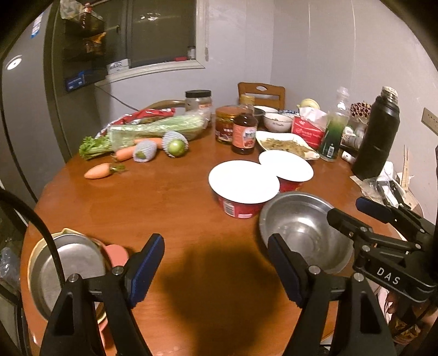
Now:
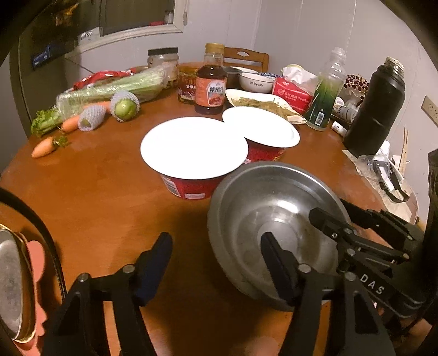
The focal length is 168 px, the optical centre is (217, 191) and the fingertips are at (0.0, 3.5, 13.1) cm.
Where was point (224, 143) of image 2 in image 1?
[263, 181]
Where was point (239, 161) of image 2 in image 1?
[275, 193]
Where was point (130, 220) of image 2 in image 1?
[197, 233]
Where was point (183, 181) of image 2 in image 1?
[240, 205]
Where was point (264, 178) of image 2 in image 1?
[289, 203]
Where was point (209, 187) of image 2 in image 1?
[255, 209]
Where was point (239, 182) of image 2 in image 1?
[274, 206]
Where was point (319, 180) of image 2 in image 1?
[329, 204]
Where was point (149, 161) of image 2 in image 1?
[218, 192]
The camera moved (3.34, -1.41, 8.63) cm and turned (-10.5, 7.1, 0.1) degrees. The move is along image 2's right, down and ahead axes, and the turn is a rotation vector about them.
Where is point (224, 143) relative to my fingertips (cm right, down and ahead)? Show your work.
In image 1: (263, 181)
Lens distortion: too large to triangulate
Depth by eye ≈ 17.4 cm
Right of the camera = (x − centre x) × depth ÷ focal length = (224 − 217) × 17.4 ÷ 168 = 0.7 cm
Down from the camera = (y − centre y) × depth ÷ focal length = (143 − 191) × 17.4 ÷ 168 = -5.0 cm
From the fingertips = (right, down, depth) − fingertips = (0.7, -5.0, 17.4) − (0.0, 3.5, 13.1) = (0.7, -8.5, 4.3) cm
Would closing now pinch that exact spot? no
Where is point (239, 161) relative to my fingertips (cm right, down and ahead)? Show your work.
In image 1: (275, 193)
Lens distortion: too large to triangulate
Depth by eye ≈ 15.1 cm
Right of the camera = (x − centre x) × depth ÷ focal length = (239 − 217) × 15.1 ÷ 168 = 2.0 cm
Down from the camera = (y − centre y) × depth ÷ focal length = (161 − 191) × 15.1 ÷ 168 = -2.7 cm
From the fingertips = (right, down, depth) − fingertips = (2.0, -2.7, 15.1) − (0.0, 3.5, 13.1) = (2.0, -6.2, 2.0) cm
Would closing now pinch that exact spot? no
